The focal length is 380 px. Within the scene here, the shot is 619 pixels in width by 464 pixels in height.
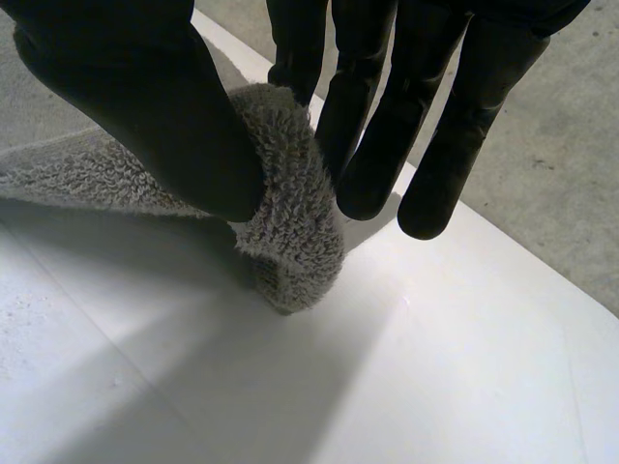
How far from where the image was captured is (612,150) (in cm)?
48.9

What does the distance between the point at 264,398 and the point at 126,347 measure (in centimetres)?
6.4

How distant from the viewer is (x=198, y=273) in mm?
205

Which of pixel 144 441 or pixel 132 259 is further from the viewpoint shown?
pixel 132 259

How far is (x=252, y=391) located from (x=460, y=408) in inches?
5.28

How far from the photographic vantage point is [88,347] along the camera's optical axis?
0.484ft

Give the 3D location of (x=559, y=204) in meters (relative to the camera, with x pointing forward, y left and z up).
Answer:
(0.534, -0.358, 0.034)

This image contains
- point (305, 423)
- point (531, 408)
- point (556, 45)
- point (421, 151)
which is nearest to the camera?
point (305, 423)

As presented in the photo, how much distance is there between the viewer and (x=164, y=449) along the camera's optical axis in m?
0.14

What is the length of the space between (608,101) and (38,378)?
0.63 m

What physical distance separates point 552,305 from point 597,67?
306 millimetres

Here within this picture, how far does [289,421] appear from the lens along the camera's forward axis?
0.17m

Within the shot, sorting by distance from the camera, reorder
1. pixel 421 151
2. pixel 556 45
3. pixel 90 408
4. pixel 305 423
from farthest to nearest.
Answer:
1. pixel 421 151
2. pixel 556 45
3. pixel 305 423
4. pixel 90 408

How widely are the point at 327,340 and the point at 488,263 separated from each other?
11.78 inches

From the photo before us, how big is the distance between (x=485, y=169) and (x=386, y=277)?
364mm

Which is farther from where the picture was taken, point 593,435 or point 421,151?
point 421,151

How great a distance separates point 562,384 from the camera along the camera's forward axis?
12.05 inches

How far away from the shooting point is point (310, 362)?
199mm

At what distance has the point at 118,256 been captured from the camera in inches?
7.35

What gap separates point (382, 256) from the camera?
318 mm

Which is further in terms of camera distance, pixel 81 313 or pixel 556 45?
pixel 556 45

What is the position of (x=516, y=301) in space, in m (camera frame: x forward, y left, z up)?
(0.391, -0.218, -0.075)

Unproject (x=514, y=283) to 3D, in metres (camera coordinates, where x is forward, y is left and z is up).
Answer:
(0.425, -0.233, -0.062)
